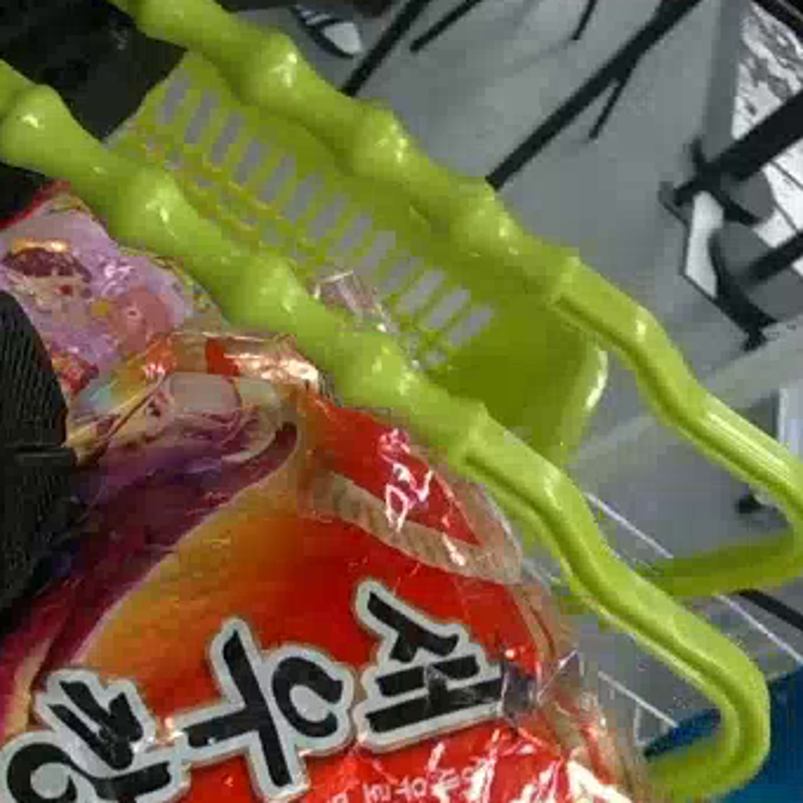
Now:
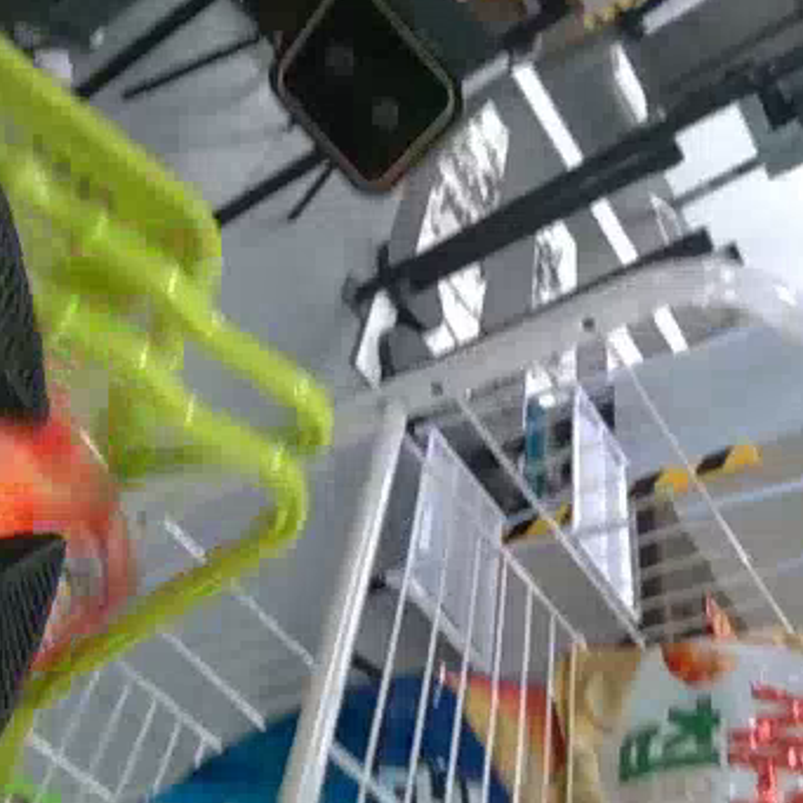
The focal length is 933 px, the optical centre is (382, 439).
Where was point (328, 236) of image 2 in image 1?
[633, 143]
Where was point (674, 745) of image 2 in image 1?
out of view
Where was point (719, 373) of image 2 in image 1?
out of view
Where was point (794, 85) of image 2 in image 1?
out of view
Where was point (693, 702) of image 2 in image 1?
out of view
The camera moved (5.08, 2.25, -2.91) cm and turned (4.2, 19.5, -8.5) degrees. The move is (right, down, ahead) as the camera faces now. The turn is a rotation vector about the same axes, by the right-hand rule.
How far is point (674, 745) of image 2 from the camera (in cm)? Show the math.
Same point in image 1: out of view, so can't triangulate
Estimated depth ≈ 41.3 cm
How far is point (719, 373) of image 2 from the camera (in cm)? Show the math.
Same point in image 1: out of view, so can't triangulate
Estimated depth ≈ 241.6 cm
